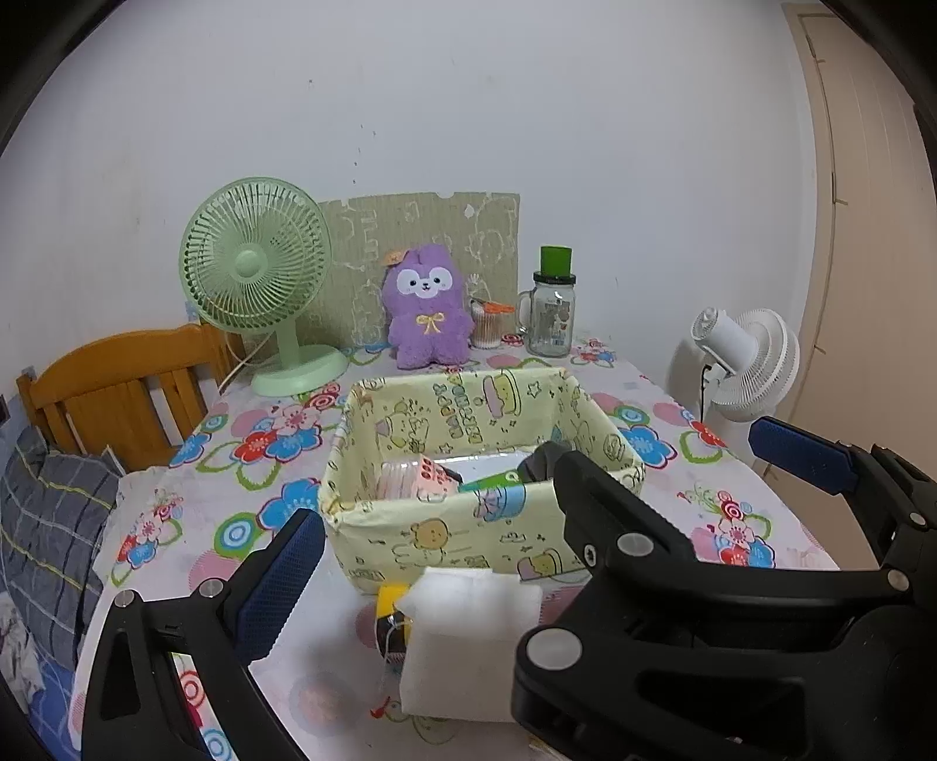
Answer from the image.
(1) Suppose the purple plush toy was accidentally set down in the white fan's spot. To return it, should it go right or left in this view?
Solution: Left
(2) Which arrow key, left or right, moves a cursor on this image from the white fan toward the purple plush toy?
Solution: Left
